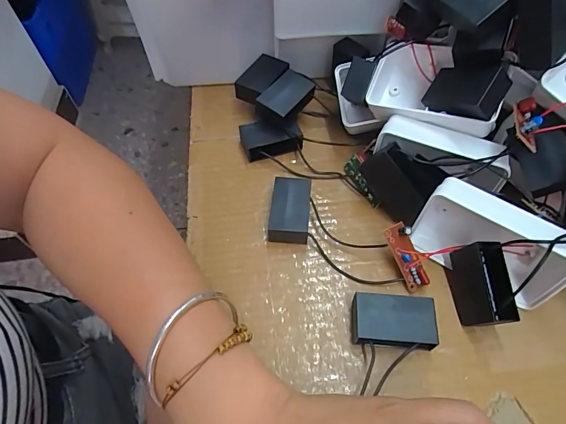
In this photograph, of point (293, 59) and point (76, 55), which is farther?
point (76, 55)

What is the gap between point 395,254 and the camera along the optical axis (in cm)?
24.8

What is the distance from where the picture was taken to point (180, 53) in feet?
1.093

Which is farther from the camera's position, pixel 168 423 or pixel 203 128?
pixel 168 423

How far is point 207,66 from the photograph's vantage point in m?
0.346

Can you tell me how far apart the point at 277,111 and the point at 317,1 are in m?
0.085

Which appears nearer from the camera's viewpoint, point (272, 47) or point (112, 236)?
point (112, 236)

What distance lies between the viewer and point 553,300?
24.5 cm

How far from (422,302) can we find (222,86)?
0.267 m

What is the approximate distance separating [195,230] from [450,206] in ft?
0.593

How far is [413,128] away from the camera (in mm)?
266

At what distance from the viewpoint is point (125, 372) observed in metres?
0.376

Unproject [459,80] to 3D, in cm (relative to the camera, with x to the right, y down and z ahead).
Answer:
(11.8, -8.8, 24.6)

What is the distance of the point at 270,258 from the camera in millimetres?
261

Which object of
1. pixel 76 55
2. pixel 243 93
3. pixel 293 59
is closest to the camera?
pixel 243 93

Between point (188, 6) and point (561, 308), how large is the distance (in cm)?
34.4

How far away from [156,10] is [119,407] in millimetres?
357

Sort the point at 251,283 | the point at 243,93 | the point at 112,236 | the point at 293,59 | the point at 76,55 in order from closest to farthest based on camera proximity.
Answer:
the point at 112,236
the point at 251,283
the point at 243,93
the point at 293,59
the point at 76,55

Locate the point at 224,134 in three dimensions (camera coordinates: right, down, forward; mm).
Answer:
(-52, -69, 332)

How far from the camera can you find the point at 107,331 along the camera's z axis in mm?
398

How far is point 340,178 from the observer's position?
30.0 centimetres

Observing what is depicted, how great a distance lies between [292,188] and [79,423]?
26.6cm

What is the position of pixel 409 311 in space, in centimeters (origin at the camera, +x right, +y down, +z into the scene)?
(7.6, 6.0, 22.3)
